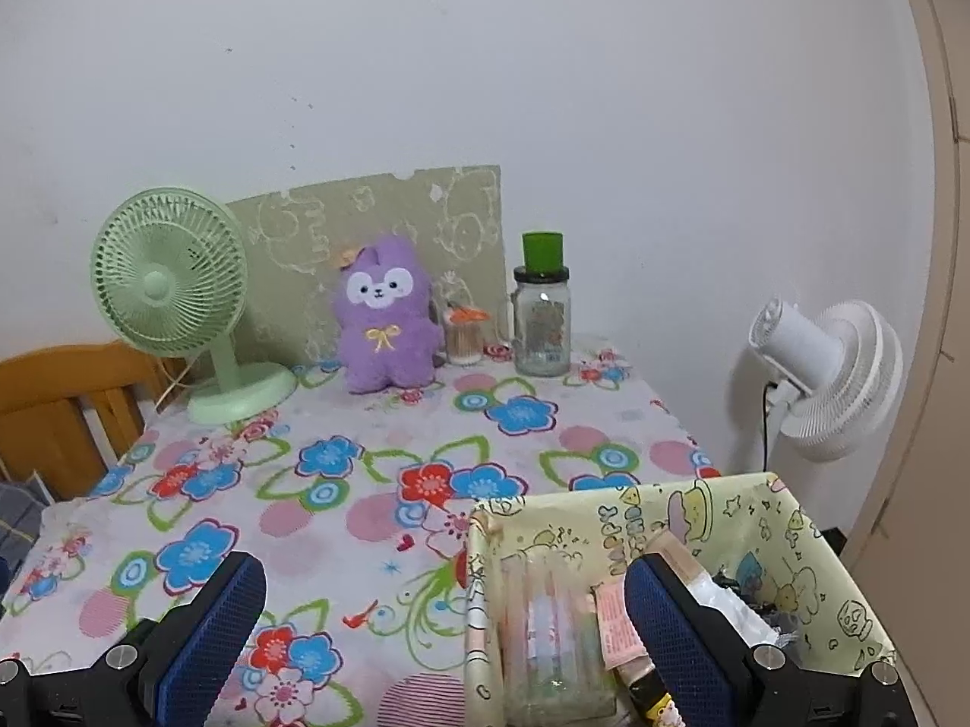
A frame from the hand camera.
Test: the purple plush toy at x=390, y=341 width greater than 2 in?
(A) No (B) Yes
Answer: B
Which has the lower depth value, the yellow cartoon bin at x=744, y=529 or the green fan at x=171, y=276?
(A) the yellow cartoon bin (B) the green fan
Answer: A
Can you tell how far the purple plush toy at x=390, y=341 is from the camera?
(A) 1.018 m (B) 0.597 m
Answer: B
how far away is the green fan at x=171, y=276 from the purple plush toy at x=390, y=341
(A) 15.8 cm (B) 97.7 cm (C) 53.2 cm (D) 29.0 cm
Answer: D
